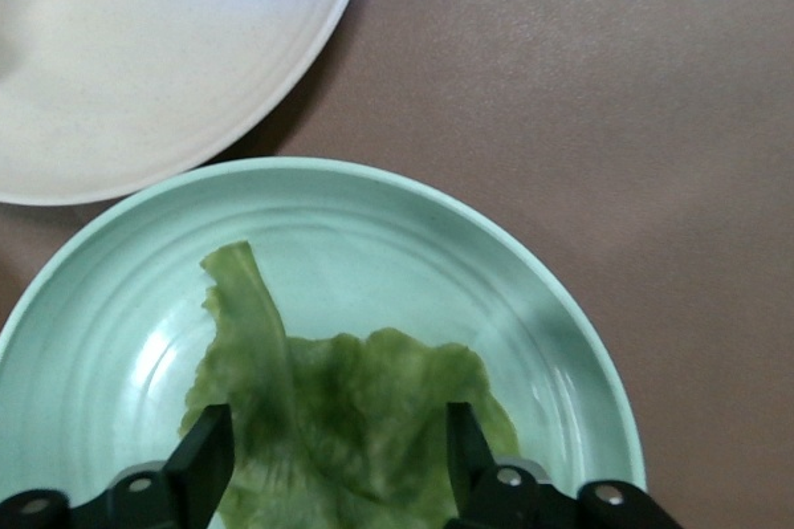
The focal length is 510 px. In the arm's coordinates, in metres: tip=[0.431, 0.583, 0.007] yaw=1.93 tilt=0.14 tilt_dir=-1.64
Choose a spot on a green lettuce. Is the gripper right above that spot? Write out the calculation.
Green lettuce: pixel (343, 406)
Spot straight below the gripper: (339, 420)
Offset right in the picture: about 0.002 m
Offset up in the picture: about 0.005 m
Picture right, in the arm's axes = (cos(yaw), sin(yaw)) = (cos(1.93), sin(1.93)) = (-0.352, 0.936)
Picture up, in the arm's axes = (-sin(yaw), cos(yaw)) = (-0.936, -0.352)
Move = offset right * picture right + offset up * picture up = 0.002 * (-0.352, 0.936) + 0.005 * (-0.936, -0.352) = (-0.005, 0.000) m
Goal = tip + move = (0.431, 0.583) + (-0.005, 0.000) = (0.426, 0.583) m
Length of the move = sqrt((-0.005)^2 + 0.000^2) = 0.005 m
Lined up (within 0.02 m)? 0.005 < 0.02, so yes
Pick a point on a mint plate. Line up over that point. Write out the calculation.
Mint plate: pixel (410, 232)
Spot straight below the gripper: (339, 420)
Offset right in the picture: about 0.023 m
Offset up in the picture: about 0.060 m
Picture right, in the arm's axes = (cos(yaw), sin(yaw)) = (cos(1.93), sin(1.93)) = (-0.352, 0.936)
Picture up, in the arm's axes = (-sin(yaw), cos(yaw)) = (-0.936, -0.352)
Move = offset right * picture right + offset up * picture up = 0.023 * (-0.352, 0.936) + 0.060 * (-0.936, -0.352) = (-0.064, 0.000) m
Goal = tip + move = (0.431, 0.583) + (-0.064, 0.000) = (0.367, 0.583) m
Length of the move = sqrt((-0.064)^2 + 0.000^2) = 0.064 m
Lined up before moving (within 0.02 m)? 0.064 >= 0.02, so no
